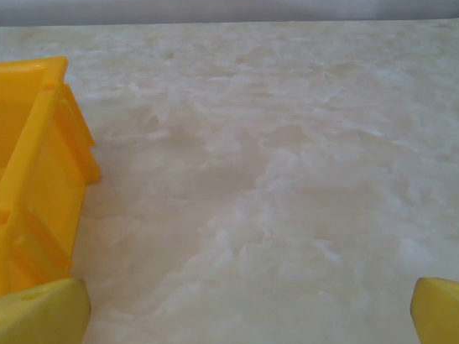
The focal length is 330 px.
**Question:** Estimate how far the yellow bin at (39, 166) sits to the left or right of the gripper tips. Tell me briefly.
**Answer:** Around 98 mm to the left.

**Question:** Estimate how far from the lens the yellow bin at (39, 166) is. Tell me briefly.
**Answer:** 153 mm, roughly.

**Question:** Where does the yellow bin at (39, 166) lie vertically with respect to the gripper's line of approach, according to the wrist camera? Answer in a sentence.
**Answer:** You need 8 mm up.

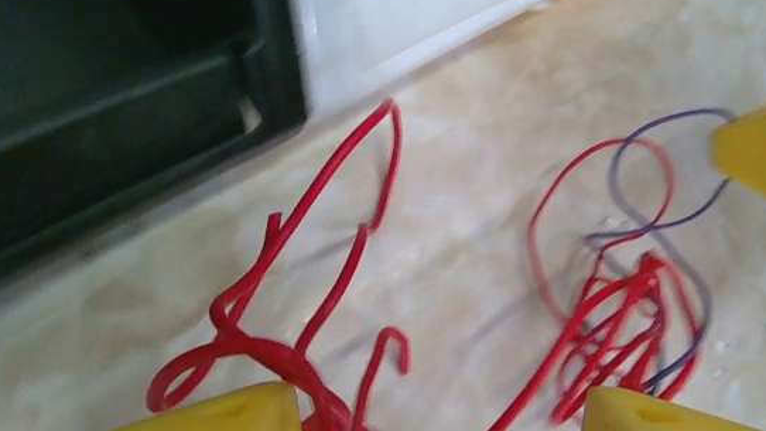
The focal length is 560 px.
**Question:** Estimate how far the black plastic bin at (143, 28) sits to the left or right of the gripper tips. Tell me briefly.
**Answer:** Around 81 mm to the left.

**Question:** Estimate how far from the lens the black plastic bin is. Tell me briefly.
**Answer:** 148 mm, roughly.

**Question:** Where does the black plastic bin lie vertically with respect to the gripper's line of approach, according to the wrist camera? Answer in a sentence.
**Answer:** You need 51 mm up.

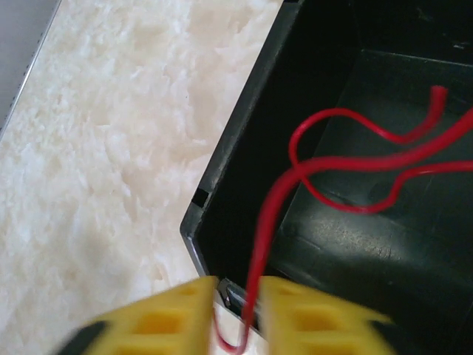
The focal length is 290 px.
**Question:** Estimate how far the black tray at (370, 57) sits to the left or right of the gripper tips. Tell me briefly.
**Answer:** Around 79 mm to the right.

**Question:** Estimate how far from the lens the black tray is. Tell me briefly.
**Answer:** 169 mm, roughly.

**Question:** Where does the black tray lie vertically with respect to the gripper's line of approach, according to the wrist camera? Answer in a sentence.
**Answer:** You need 64 mm up.

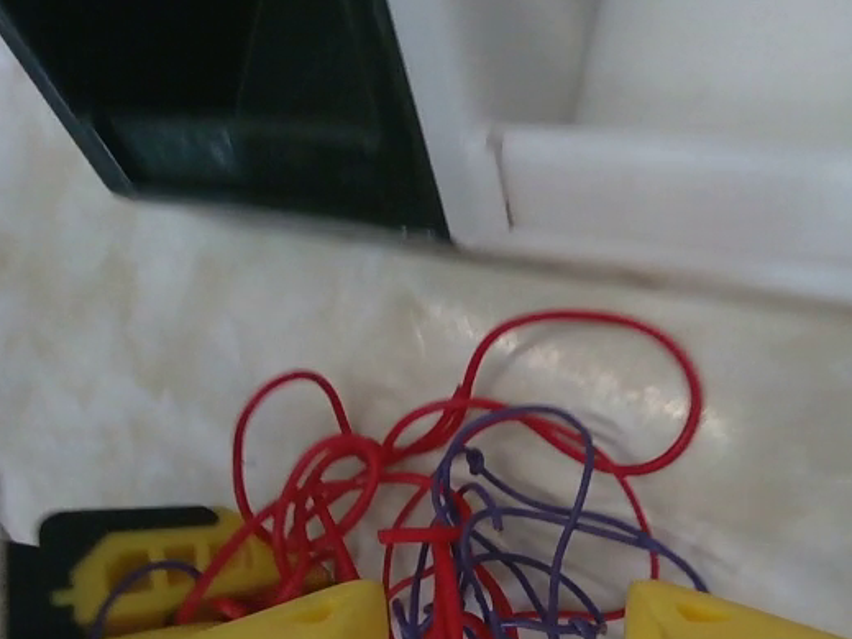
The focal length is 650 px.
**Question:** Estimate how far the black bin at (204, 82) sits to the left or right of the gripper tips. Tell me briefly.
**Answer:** Around 95 mm to the left.

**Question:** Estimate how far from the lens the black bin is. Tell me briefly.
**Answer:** 204 mm, roughly.

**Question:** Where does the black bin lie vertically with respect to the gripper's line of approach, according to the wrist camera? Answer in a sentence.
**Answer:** You need 66 mm up.

